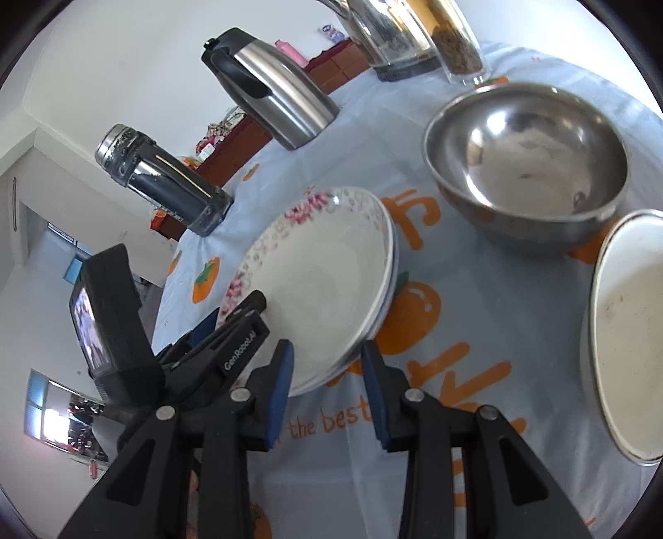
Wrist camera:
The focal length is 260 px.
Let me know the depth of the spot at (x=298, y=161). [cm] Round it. Estimated at 37 cm.
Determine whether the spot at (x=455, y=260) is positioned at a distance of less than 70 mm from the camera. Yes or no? No.
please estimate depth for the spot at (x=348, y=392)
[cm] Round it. Depth: 16 cm.
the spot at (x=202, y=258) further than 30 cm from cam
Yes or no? Yes.
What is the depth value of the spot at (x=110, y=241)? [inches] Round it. It's 107 in away.
